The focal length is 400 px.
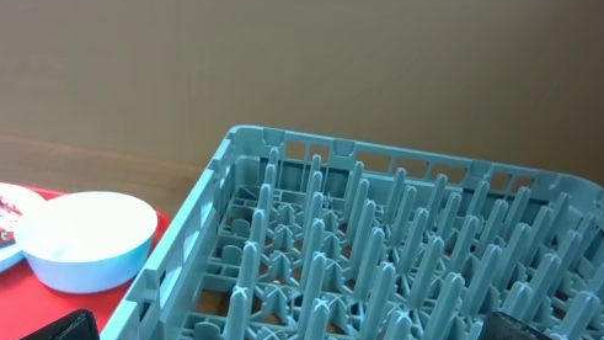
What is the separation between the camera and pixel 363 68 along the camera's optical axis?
58.1 cm

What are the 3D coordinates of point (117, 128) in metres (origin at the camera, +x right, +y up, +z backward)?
(-0.292, 0.065, -0.624)

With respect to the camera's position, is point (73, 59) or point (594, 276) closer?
point (594, 276)

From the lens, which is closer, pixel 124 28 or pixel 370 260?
pixel 370 260

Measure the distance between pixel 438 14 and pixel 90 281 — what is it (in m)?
0.53

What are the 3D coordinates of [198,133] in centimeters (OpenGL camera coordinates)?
(-16.2, 5.7, -62.4)

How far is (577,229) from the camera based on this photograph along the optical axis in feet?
1.68

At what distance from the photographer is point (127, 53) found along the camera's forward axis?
22.93 inches

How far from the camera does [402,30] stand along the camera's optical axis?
22.07 inches

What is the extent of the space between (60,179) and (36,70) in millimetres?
194

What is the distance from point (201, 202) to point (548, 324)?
0.35 meters

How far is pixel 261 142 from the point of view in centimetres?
53.4

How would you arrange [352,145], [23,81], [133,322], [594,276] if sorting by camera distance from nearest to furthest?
[133,322] < [594,276] < [352,145] < [23,81]

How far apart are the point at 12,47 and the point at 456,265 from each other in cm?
68.1

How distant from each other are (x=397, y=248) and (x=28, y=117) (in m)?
0.60

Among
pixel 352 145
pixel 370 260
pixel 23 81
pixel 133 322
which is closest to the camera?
pixel 133 322

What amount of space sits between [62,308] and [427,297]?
324mm

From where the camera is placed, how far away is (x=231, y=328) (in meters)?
0.28

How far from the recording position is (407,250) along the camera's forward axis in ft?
1.43

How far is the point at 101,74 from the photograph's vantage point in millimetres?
595

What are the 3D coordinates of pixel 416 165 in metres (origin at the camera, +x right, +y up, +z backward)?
(0.157, 0.006, -0.554)

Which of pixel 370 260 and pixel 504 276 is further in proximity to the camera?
pixel 504 276

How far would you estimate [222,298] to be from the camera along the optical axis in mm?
363
